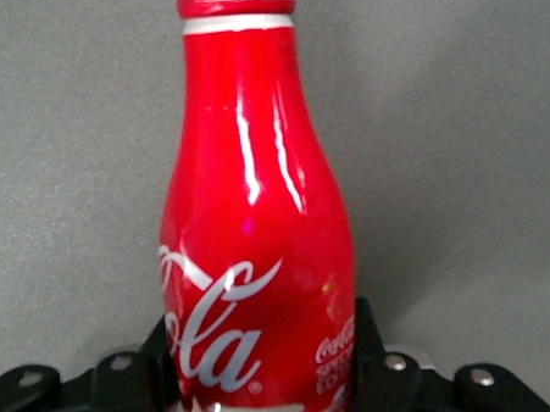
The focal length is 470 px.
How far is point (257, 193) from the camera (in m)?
0.10
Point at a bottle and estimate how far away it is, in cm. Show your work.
Location: (257, 252)
Opposite edges: (170, 188), (337, 188)
Apparent span = 337 - 170 = 167 px
Physical span ~ 3.8 cm
Distance from the camera = focal length * physical span / apparent span = 470 * 3.8 / 167 = 10.7 cm
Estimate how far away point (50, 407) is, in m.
0.10
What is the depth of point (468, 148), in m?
0.15
